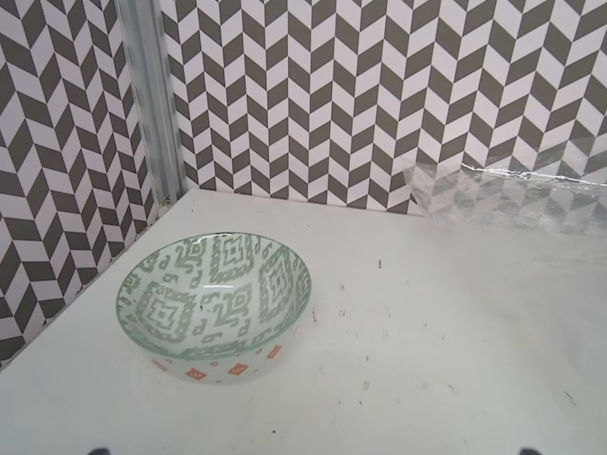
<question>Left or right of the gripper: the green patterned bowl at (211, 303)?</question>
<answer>left</answer>
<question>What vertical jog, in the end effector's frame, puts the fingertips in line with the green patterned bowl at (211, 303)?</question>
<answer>down by 0.117 meters</answer>
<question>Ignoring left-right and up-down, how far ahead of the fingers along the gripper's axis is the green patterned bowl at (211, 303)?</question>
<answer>approximately 0.205 meters</answer>
